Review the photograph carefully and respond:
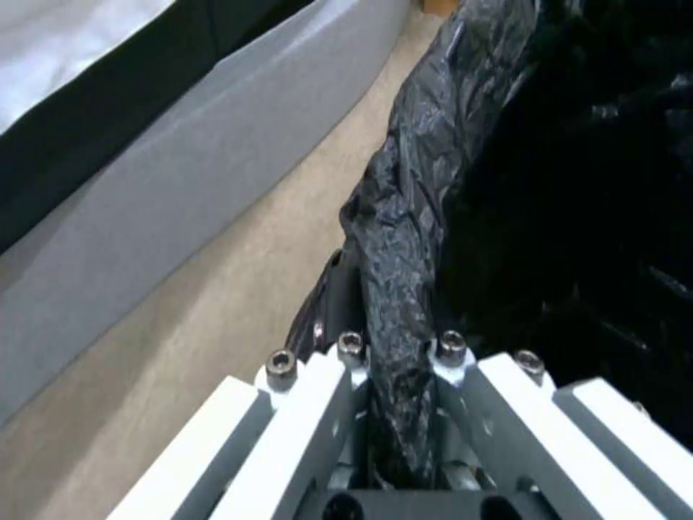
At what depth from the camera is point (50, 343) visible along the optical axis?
40.7 cm

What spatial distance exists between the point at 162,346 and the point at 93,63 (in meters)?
0.28

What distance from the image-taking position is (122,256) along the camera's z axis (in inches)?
17.04

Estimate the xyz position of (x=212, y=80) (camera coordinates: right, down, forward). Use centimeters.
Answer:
(-17.2, -17.3, 44.9)

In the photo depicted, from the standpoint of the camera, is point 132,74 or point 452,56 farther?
point 132,74

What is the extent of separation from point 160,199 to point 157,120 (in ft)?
0.25

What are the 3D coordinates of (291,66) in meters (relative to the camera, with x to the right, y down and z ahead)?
(-0.082, -0.222, 0.533)

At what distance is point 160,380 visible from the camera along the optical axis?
0.45 meters

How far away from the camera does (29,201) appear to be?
0.31 metres

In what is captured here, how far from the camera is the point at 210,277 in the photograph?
52.5cm

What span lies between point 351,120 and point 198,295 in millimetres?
402

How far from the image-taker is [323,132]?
67.6 centimetres

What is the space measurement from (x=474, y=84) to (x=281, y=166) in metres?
0.52

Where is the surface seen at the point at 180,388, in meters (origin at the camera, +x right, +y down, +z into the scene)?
(-0.212, 0.124, 0.447)

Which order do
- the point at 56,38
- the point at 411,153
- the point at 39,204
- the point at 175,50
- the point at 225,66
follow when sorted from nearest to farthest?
the point at 411,153 < the point at 56,38 < the point at 39,204 < the point at 175,50 < the point at 225,66

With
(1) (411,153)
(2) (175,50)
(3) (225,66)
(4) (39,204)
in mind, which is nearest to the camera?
(1) (411,153)

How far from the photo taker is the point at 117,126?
0.35 meters

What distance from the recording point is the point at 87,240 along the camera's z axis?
38.5 centimetres

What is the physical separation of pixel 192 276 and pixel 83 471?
219 millimetres

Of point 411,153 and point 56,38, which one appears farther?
point 56,38

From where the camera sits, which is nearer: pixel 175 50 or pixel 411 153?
pixel 411 153

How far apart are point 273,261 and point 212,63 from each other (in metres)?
0.22

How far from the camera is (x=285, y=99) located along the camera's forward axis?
1.807 ft
